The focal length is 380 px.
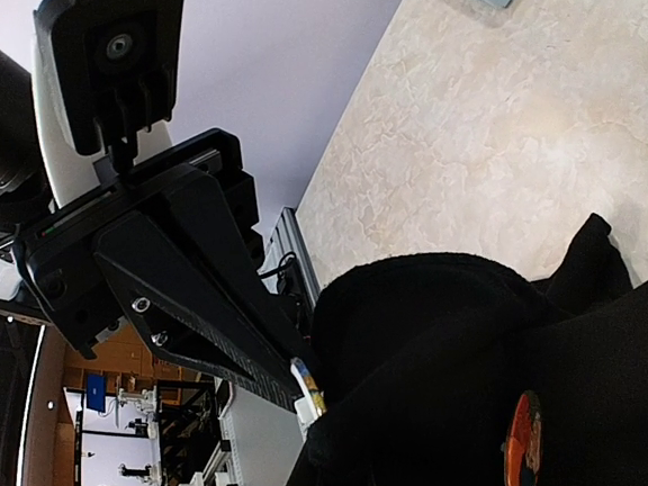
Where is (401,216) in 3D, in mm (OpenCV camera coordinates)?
(79, -27, 387)

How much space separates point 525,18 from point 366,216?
278 mm

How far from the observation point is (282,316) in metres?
0.109

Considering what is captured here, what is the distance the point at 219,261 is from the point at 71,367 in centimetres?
550.8

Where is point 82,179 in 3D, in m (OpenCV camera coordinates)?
(-0.088, -0.024, 0.120)

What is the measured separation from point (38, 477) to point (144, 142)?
5.293m

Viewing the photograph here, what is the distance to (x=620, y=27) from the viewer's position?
18.3cm

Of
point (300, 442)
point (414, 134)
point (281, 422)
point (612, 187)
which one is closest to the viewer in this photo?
point (612, 187)

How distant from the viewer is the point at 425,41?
15.38 inches

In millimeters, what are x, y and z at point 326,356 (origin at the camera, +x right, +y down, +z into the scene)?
(1, 34, 112)

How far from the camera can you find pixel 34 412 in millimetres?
3404

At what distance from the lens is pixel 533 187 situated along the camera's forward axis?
0.249 metres

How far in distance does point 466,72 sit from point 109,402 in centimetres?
360.1

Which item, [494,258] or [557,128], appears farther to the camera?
[494,258]

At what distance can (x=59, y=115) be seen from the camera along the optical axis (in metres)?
0.080

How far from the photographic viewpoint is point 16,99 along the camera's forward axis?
12.2 centimetres

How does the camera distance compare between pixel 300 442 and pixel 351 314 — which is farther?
pixel 300 442

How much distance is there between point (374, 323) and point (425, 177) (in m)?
0.282

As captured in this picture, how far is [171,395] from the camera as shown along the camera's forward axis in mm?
3346

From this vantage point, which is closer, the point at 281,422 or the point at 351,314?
the point at 351,314

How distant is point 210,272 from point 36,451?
5.250m

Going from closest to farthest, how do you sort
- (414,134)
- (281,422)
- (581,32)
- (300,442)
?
(581,32), (414,134), (300,442), (281,422)

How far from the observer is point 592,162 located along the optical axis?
0.677ft
